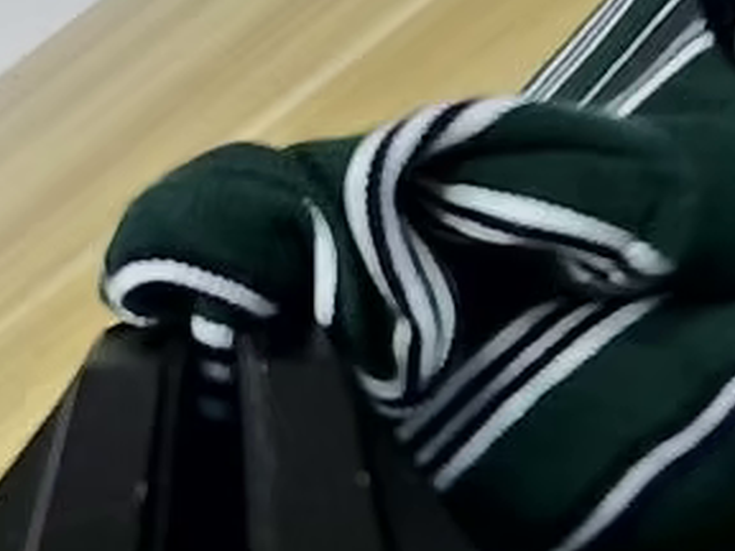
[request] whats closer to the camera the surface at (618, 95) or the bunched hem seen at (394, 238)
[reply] bunched hem seen at (394, 238)
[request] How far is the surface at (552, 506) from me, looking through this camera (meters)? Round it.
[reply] 0.12
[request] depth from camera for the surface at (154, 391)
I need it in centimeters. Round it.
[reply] 7
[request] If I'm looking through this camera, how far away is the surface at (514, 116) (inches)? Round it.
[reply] 4
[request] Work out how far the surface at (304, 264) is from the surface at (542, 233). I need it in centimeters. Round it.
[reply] 4
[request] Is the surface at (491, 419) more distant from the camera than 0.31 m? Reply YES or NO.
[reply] NO.
